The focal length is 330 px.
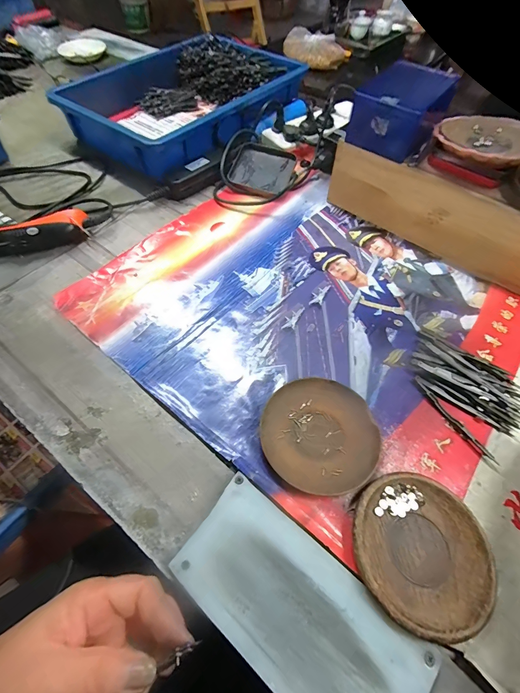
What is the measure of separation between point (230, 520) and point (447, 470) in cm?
21.4

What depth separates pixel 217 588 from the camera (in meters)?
0.26

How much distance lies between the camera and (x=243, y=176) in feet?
1.82

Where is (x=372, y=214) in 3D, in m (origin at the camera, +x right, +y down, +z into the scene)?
(0.175, -0.207, 0.509)

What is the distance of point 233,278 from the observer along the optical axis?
448 mm

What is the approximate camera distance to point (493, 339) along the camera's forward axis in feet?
1.32

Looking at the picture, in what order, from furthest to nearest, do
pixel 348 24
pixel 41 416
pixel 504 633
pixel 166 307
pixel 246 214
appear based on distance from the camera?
pixel 348 24 > pixel 246 214 > pixel 166 307 > pixel 41 416 > pixel 504 633

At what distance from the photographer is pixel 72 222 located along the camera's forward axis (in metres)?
0.46

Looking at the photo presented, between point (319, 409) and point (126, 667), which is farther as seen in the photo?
point (319, 409)

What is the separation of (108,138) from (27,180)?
0.545 ft

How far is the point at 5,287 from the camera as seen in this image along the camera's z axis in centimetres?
42.9

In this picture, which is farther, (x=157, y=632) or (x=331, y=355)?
(x=331, y=355)

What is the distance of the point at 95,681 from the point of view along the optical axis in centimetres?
17.2

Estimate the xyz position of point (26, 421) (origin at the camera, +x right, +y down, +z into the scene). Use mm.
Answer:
(-244, 78, 340)

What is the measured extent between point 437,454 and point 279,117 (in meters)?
0.61

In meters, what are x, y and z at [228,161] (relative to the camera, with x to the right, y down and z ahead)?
(-0.053, -0.313, 0.550)

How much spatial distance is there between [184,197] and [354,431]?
450mm

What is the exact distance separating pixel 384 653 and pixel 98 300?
1.496 ft

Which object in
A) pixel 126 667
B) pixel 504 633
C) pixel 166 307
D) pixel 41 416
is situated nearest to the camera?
pixel 126 667

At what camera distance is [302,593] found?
0.26 m

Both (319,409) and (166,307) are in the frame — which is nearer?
(319,409)

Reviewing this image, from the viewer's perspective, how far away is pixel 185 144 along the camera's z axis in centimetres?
52.2

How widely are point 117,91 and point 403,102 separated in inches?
21.80
